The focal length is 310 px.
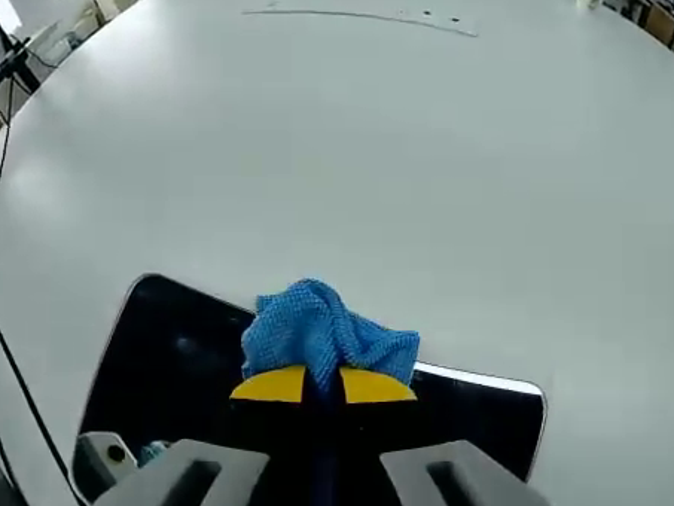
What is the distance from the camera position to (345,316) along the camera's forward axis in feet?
0.404

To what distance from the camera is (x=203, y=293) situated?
148mm

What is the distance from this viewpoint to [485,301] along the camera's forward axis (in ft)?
0.472

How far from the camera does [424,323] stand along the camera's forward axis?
0.142 meters

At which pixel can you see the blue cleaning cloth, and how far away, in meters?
(328, 329), 0.118 meters

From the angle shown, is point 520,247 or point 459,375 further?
point 520,247

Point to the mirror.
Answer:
[170,365]

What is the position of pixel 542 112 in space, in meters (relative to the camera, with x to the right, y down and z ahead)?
(0.176, -0.112, 0.201)

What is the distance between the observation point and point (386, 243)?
0.160 m

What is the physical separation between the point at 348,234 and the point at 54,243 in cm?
22.9

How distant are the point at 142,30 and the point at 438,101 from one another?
1.614 ft

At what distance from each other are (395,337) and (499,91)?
0.222 m

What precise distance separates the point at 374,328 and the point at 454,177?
10.8cm

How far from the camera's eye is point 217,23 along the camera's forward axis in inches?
12.01

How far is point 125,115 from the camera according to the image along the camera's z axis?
23.1cm

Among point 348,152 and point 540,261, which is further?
point 348,152

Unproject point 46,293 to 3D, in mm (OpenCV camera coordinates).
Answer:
(-211, 36, 155)

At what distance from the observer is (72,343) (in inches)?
5.52

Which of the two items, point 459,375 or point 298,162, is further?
point 298,162
